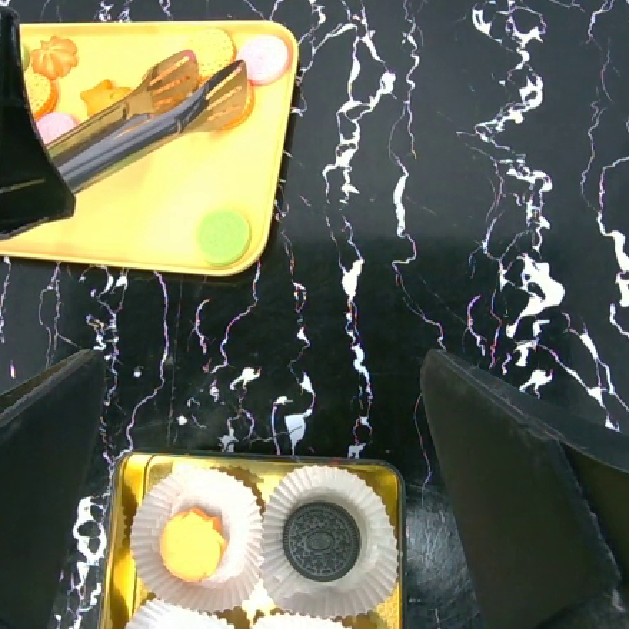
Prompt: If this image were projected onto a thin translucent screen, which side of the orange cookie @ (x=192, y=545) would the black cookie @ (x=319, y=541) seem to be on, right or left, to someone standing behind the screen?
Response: left

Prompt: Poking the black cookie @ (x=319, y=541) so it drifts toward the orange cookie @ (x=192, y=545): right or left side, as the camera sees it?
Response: right

